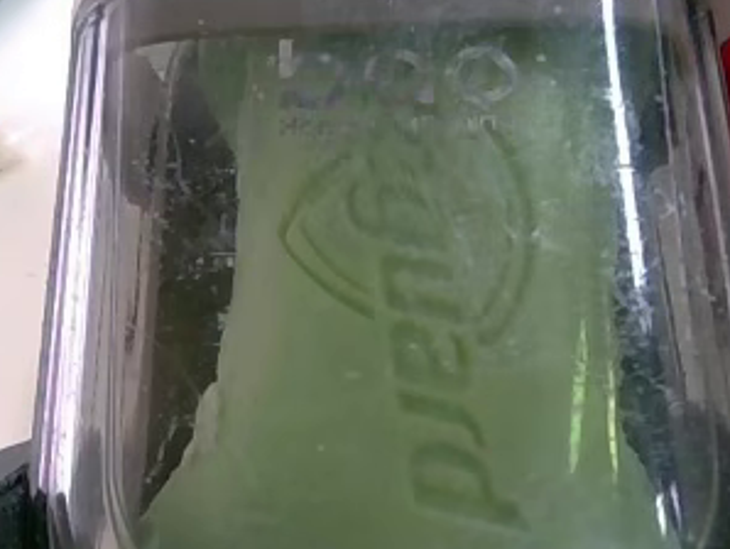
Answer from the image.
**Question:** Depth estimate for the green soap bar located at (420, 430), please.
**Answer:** 8 centimetres.

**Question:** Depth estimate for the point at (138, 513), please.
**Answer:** 8 centimetres.

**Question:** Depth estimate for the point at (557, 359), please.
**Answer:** 8 centimetres.

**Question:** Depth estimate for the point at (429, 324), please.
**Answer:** 8 centimetres.

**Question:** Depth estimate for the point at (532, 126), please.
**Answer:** 9 centimetres.

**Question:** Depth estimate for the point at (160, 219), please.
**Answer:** 9 centimetres.

